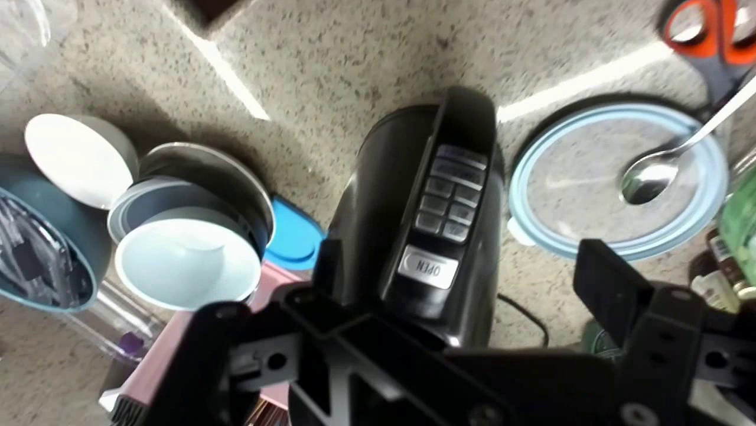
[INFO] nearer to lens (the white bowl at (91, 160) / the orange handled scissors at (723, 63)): the orange handled scissors
